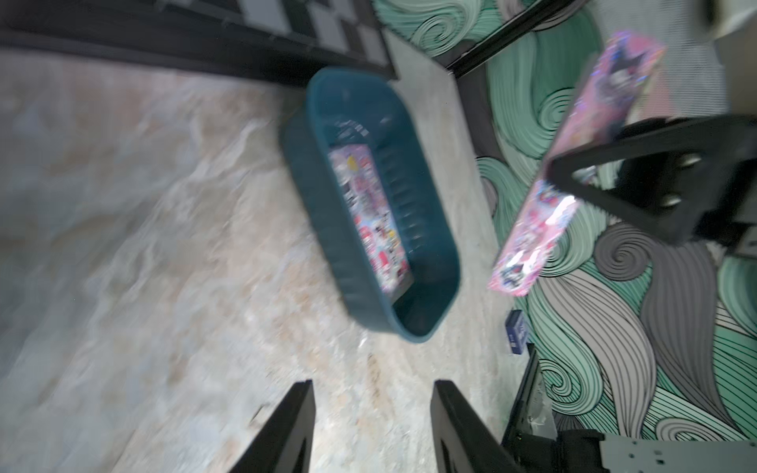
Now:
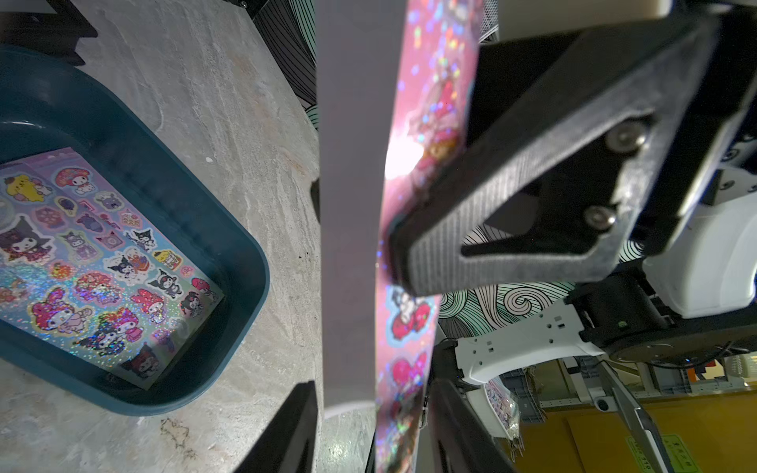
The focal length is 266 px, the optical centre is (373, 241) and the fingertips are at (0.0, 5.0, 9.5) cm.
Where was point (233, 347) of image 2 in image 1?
[439, 319]
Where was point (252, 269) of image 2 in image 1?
[447, 266]
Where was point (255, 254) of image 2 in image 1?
[453, 254]
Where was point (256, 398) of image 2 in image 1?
[415, 379]
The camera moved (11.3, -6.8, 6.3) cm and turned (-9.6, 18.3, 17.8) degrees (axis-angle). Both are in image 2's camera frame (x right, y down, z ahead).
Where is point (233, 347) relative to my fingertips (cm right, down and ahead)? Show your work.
Same point in image 1: (439, 319)
Lens distortion: small
Without the rotation = (439, 319) rotated by (9.6, -18.3, -17.8) degrees = (366, 261)
Disparity in x = 366 - 233 = 133 px
Pixels from centre = 366 - 373 = -7 px
Depth = (focal length * move right - pixels from centre * move ahead) / disparity = (266 * 11.3 - (-7) * 6.3) / 133 = (3005.8 - (-44.1)) / 133 = 3049.9 / 133 = 22.9 cm
Right of the camera ~ -12.0 cm
Down from the camera ~ 8.6 cm
From the fingertips = (right, down, depth) - fingertips = (-12.0, 8.6, 22.9) - (0.0, 5.0, 9.5) = (-12.0, 3.6, 13.4) cm
Between the fingers? no
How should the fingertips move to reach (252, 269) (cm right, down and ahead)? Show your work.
Same point in image 1: (447, 266)
Lens distortion: small
Without the rotation = (447, 266) rotated by (9.6, -18.3, -17.8) degrees = (359, 211)
Disparity in x = 359 - 252 = 107 px
Pixels from centre = 359 - 373 = -14 px
Depth = (focal length * move right - pixels from centre * move ahead) / disparity = (266 * 11.3 - (-14) * 6.3) / 107 = (3005.8 - (-88.2)) / 107 = 3094 / 107 = 28.9 cm
Right of the camera ~ -13.2 cm
Down from the camera ~ 2.8 cm
From the fingertips = (right, down, depth) - fingertips = (-13.2, 2.8, 28.9) - (0.0, 5.0, 9.5) = (-13.2, -2.2, 19.4) cm
Between the fingers? no
